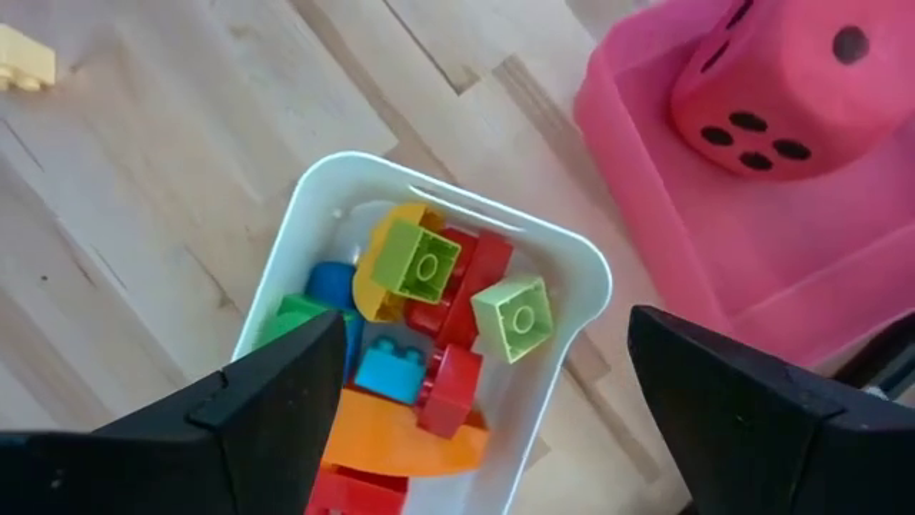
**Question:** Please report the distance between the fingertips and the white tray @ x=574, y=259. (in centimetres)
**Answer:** around 11.6 centimetres

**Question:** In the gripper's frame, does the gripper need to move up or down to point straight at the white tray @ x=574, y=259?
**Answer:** down

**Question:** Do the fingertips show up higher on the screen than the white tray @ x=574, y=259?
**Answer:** no

